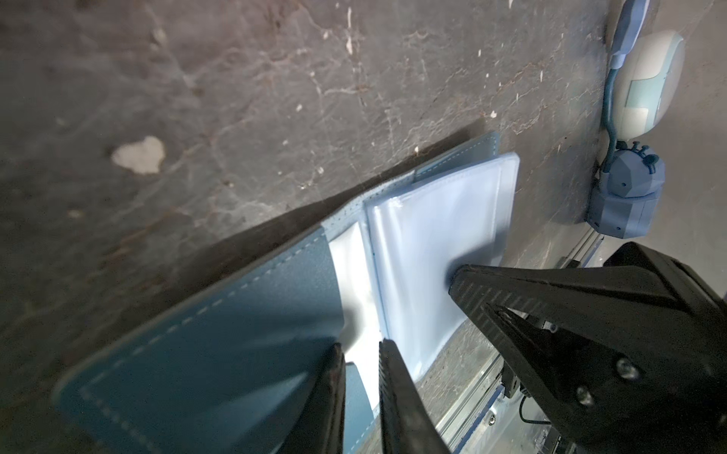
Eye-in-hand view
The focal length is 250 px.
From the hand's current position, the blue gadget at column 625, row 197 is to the right.
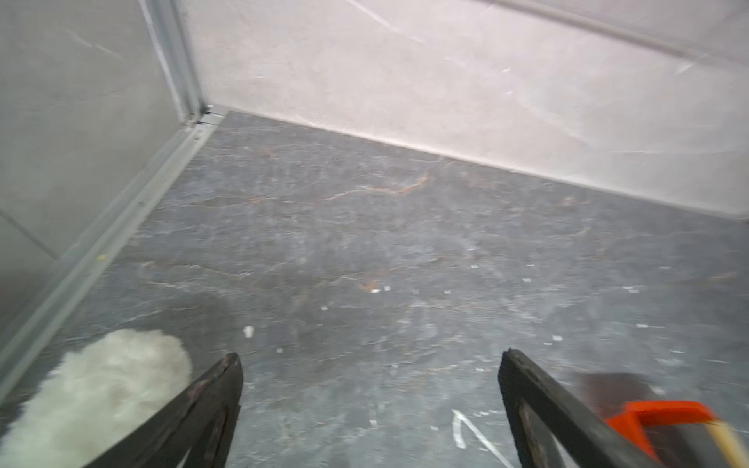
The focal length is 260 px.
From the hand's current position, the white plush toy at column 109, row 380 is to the left.
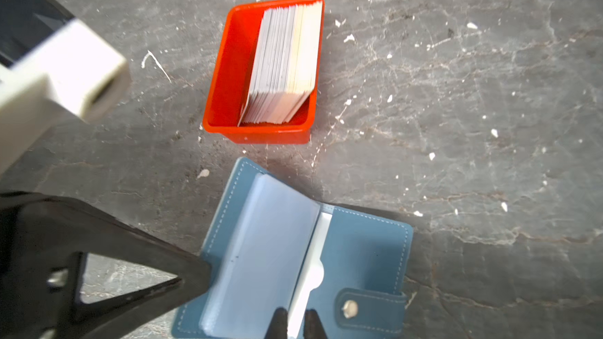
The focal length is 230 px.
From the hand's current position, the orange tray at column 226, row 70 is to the left.
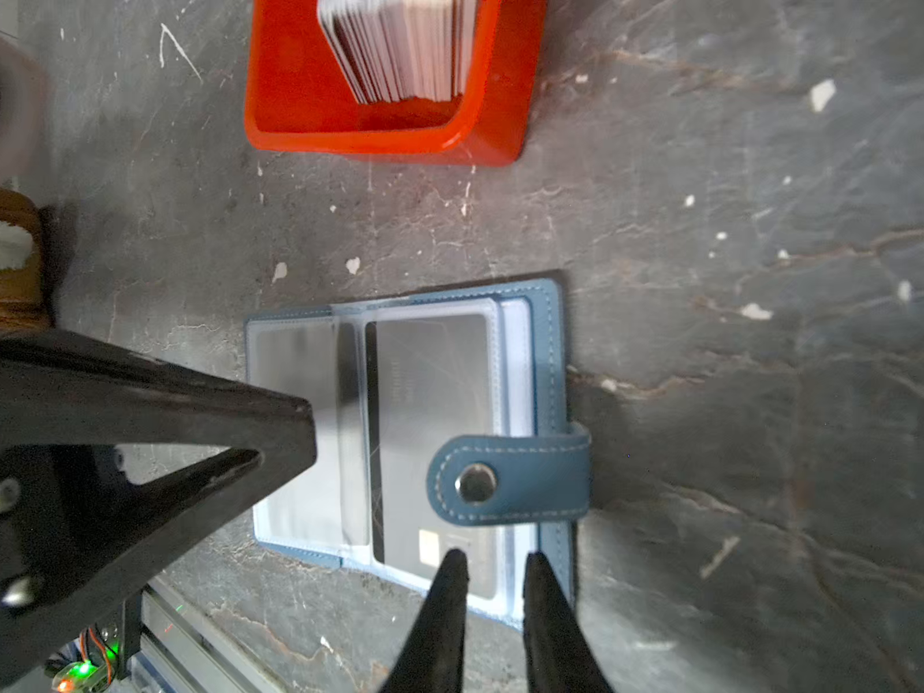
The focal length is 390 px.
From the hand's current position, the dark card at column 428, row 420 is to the left.
